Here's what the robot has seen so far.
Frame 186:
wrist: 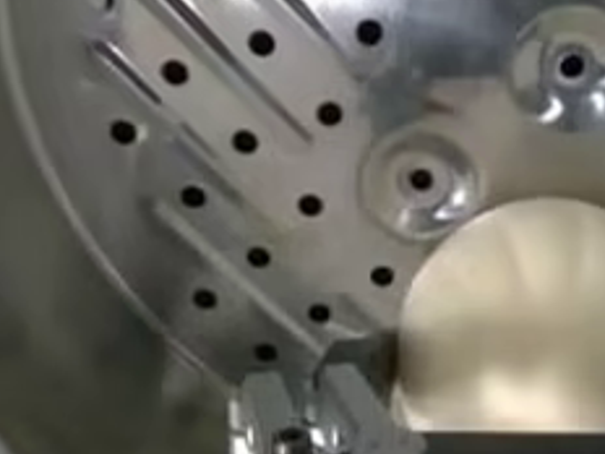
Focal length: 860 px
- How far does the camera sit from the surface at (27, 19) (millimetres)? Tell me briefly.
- It's about 229 mm away.
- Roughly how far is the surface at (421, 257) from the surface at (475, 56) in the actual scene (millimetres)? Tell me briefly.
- My estimate is 63 mm.
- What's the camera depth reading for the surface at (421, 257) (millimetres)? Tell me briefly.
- Roughly 247 mm from the viewpoint.
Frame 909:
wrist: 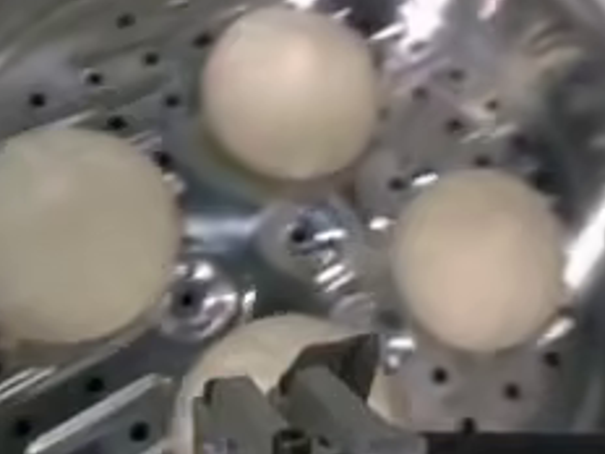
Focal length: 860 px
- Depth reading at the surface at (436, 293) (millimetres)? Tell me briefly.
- Its depth is about 339 mm.
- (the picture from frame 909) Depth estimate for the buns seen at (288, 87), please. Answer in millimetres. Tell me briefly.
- The camera is 354 mm from the buns seen at (288, 87).
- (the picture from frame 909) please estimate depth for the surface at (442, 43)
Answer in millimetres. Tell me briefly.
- Maybe 421 mm.
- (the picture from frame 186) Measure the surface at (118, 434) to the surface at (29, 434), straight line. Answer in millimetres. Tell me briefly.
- Just about 28 mm.
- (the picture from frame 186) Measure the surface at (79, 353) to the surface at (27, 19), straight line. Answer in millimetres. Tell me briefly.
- Roughly 87 mm in a straight line.
